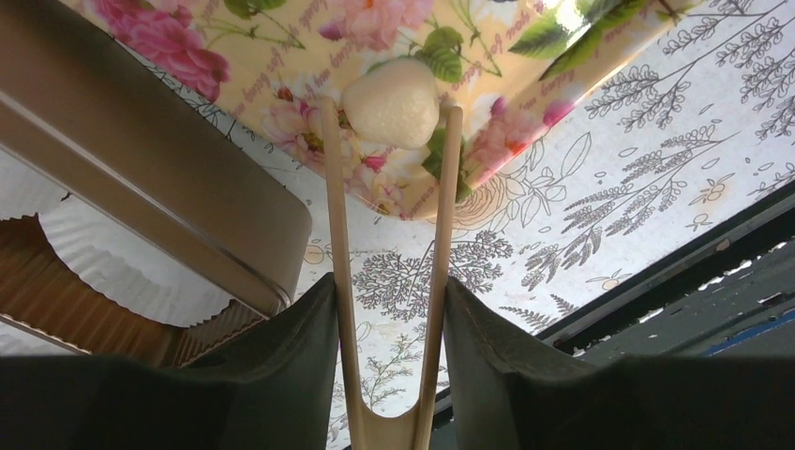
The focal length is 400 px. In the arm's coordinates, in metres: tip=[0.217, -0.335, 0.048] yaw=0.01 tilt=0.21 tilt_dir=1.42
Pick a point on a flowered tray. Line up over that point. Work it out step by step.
Flowered tray: pixel (266, 53)
Going straight down, the gripper lands at: (391, 212)
Offset right in the image ~ -0.041 m
Offset up in the image ~ 0.069 m
Image right, in the arm's axes = (cos(yaw), sin(yaw)) = (cos(0.01), sin(0.01)) = (1.000, 0.010)
Image up, in the arm's axes = (-sin(yaw), cos(yaw)) = (-0.010, 1.000)
Move = offset right * image right + offset up * image up = -0.041 * (1.000, 0.010) + 0.069 * (-0.010, 1.000) = (-0.042, 0.069) m
New position = tip + move = (0.217, -0.335) + (-0.042, 0.069) = (0.175, -0.266) m
Distance to move = sqrt((-0.042)**2 + 0.069**2) = 0.081 m
Lined up before moving (within 0.02 m)? 0.081 >= 0.02, so no
